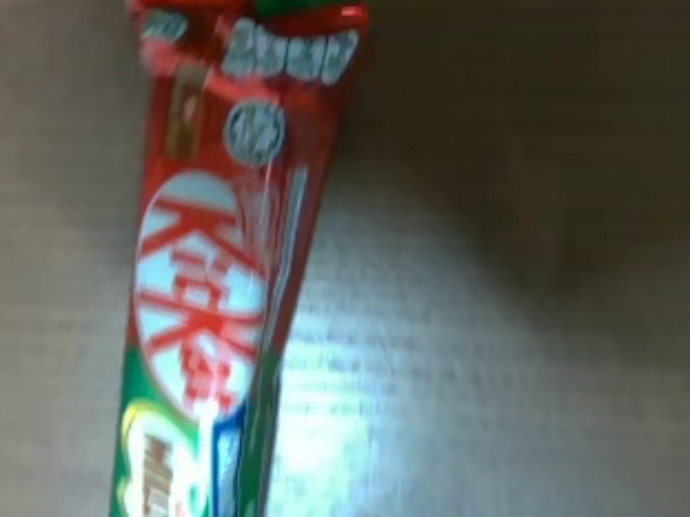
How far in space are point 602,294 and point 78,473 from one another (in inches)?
4.33

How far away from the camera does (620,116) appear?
0.122 metres

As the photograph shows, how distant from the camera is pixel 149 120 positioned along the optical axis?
0.113m

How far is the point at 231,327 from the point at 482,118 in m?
0.054

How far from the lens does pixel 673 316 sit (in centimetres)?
12.8

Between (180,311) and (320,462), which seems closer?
(180,311)

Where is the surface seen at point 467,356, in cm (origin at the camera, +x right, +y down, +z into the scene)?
(2.2, 1.8, 13.3)

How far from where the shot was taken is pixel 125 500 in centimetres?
12.5

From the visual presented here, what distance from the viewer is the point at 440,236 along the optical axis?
12.9 centimetres

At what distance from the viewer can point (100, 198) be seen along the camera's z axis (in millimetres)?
132

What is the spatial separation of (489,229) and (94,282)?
0.244 ft

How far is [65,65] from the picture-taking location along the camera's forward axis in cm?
12.7

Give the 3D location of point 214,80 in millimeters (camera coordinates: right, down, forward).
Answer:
(-20, -27, 109)

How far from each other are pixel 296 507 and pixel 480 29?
0.095 metres

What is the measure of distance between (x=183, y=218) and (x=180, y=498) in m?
0.049

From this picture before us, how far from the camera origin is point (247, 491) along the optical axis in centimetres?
12.8

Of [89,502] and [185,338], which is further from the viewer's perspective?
[89,502]

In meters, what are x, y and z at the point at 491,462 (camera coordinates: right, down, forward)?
(0.027, 0.039, 0.138)

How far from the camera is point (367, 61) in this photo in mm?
123
